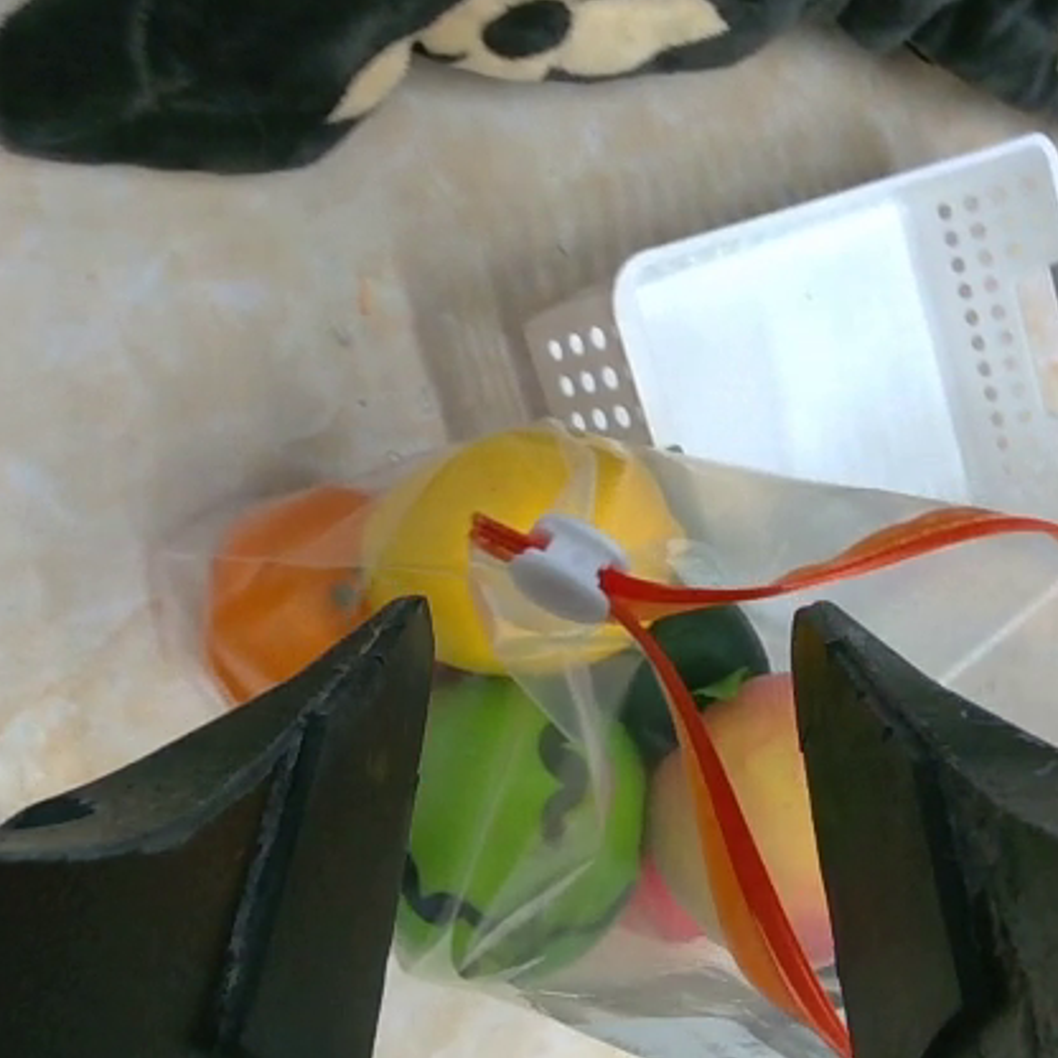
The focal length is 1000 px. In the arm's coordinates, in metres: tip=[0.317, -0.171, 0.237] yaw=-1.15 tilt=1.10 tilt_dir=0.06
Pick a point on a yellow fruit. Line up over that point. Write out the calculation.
Yellow fruit: at (520, 474)
Going straight down, the gripper lands at: (244, 621)
Error right in the image ≈ 0.033 m
Error up in the image ≈ 0.037 m
Image right, in the arm's axes = (cos(yaw), sin(yaw)) = (cos(-1.15), sin(-1.15)) = (0.408, -0.913)
Image up, in the arm's axes = (-sin(yaw), cos(yaw)) = (0.913, 0.408)
Move = error right × image right + error up × image up = 0.033 × (0.408, -0.913) + 0.037 × (0.913, 0.408) = (0.047, -0.015) m
Goal = tip + move = (0.317, -0.171) + (0.047, -0.015) = (0.364, -0.186) m
Distance to move = √(0.047² + (-0.015)²) = 0.049 m
Lined up before the move (within 0.02 m)? 0.049 ≥ 0.02, so no
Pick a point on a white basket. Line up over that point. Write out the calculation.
White basket: at (891, 334)
Going straight down, the gripper lands at: (244, 621)
Error right in the image ≈ 0.331 m
Error up in the image ≈ 0.150 m
Image right, in the arm's axes = (cos(yaw), sin(yaw)) = (cos(-1.15), sin(-1.15)) = (0.408, -0.913)
Image up, in the arm's axes = (-sin(yaw), cos(yaw)) = (0.913, 0.408)
Move = error right × image right + error up × image up = 0.331 × (0.408, -0.913) + 0.150 × (0.913, 0.408) = (0.272, -0.241) m
Goal = tip + move = (0.317, -0.171) + (0.272, -0.241) = (0.589, -0.412) m
Distance to move = √(0.272² + (-0.241)²) = 0.363 m
Lined up before the move (within 0.02 m)? 0.363 ≥ 0.02, so no
